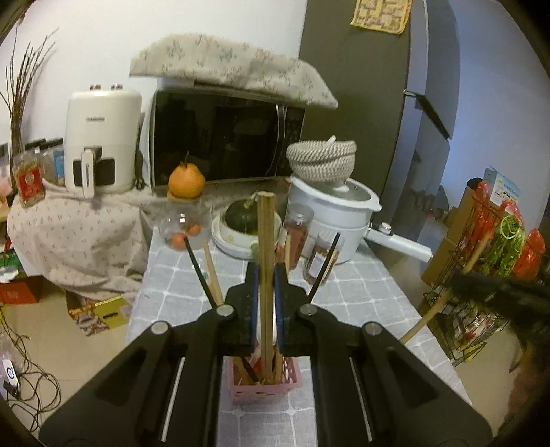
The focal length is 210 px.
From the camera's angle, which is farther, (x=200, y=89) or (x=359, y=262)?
(x=359, y=262)

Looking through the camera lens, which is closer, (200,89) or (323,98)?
(200,89)

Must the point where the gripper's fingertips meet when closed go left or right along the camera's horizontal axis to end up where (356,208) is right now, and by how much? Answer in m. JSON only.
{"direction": "right", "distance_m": 0.191}

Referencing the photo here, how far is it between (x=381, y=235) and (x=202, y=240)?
44.8cm

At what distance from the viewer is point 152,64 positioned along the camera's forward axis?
29.0 cm

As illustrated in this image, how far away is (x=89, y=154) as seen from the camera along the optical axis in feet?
1.10

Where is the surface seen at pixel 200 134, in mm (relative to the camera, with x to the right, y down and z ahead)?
(-159, -199, 474)

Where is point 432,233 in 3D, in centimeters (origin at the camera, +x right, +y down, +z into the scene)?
(167.7, 17.8, 163.4)

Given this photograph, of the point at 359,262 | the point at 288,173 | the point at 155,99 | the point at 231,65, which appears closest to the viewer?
the point at 155,99

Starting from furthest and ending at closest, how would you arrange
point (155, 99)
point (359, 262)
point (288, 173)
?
point (288, 173)
point (359, 262)
point (155, 99)

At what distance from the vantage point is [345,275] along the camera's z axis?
0.47 metres

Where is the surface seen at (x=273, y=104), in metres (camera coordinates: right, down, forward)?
(0.020, -0.312, 0.533)

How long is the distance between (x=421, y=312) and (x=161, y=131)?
3.175 ft

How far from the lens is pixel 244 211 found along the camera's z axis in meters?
0.48

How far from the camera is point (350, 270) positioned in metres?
0.49

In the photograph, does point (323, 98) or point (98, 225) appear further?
point (323, 98)

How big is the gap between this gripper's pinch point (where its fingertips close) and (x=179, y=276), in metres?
0.33

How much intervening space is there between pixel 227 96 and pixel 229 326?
0.52 meters

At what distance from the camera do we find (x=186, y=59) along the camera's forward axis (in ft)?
1.11

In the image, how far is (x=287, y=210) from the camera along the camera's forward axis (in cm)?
42.2

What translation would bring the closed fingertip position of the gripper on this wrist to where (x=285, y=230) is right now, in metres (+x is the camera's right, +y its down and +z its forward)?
(0.040, -0.005, 0.306)

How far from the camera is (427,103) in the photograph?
44.7 cm

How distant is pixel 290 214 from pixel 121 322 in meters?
0.63

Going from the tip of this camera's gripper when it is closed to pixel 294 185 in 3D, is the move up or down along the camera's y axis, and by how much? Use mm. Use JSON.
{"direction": "up", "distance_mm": 106}

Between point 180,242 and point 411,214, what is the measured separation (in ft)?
2.89

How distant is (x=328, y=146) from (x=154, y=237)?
0.47 m

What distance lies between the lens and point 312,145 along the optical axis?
0.47 meters
